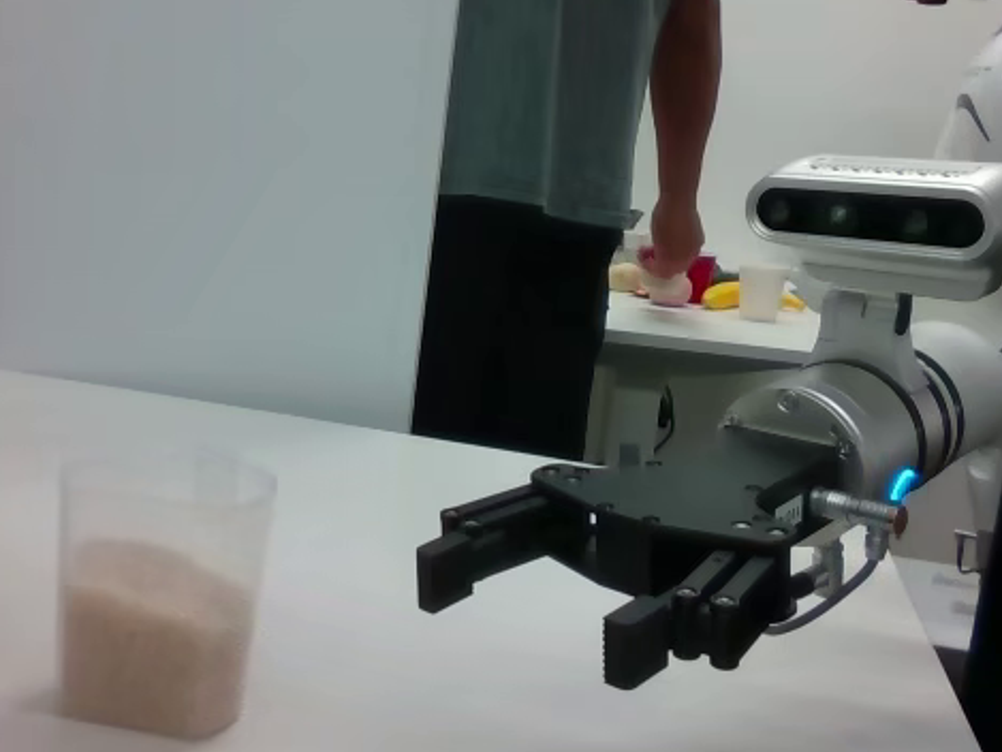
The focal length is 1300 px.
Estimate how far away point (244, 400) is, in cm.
84.5
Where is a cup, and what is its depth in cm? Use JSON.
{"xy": [165, 533], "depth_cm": 39.8}
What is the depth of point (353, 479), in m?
0.700
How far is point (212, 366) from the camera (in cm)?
84.6
